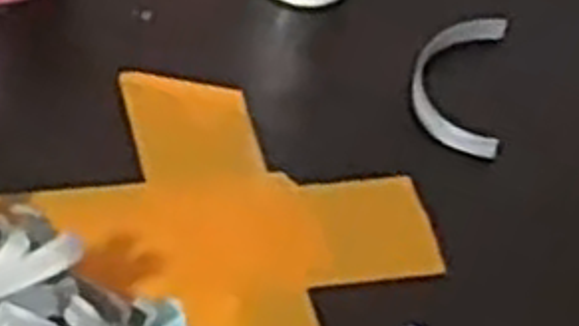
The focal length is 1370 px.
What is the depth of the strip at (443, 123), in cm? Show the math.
Opposite edges: (479, 17), (469, 159)
Real span: about 5.3 cm
Span in the image = sqrt((479 - 469)^2 + (159 - 17)^2) = 142 px
Distance from the camera = focal length * real span / span in the image = 1370 * 5.3 / 142 = 51.1 cm
